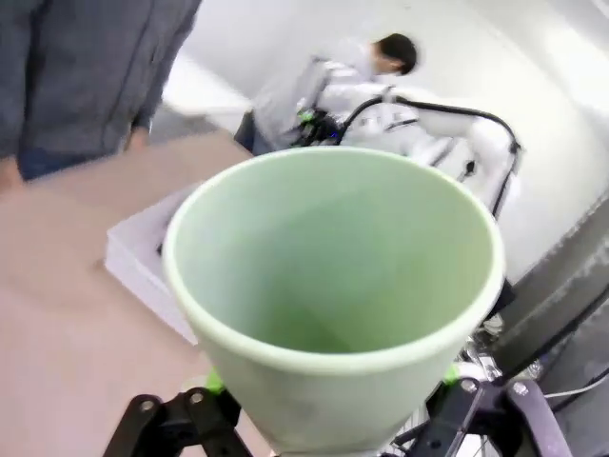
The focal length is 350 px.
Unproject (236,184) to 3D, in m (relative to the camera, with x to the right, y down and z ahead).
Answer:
(-0.021, -0.015, 0.103)

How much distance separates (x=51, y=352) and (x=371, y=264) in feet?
1.37

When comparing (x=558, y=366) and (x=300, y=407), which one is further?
(x=558, y=366)

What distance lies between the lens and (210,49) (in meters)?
2.48

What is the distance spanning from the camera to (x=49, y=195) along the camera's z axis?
482 millimetres

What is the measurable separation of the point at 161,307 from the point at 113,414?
0.18m

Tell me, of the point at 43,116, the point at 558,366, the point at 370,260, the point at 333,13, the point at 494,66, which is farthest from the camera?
the point at 333,13

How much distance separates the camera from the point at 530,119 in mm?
2588

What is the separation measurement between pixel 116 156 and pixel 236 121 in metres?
0.85

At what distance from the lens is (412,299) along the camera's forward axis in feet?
0.39

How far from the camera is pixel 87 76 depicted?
495 millimetres

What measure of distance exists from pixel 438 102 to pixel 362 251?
34.04 inches

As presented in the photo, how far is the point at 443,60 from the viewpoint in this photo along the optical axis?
267.1cm

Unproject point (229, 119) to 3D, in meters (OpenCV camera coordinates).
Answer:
(-0.325, -0.495, 1.416)

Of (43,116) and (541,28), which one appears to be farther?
(541,28)

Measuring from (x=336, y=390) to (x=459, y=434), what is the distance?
0.04m

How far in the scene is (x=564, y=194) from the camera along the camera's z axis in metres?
2.72

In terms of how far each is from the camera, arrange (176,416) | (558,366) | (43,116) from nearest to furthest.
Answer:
1. (176,416)
2. (43,116)
3. (558,366)

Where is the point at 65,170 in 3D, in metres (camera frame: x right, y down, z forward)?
(-0.509, -0.134, 0.601)

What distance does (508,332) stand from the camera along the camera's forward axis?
121.53 inches

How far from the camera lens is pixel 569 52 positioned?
173.6 centimetres

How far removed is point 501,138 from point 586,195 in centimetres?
304.8

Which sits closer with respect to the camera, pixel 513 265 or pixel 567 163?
pixel 567 163
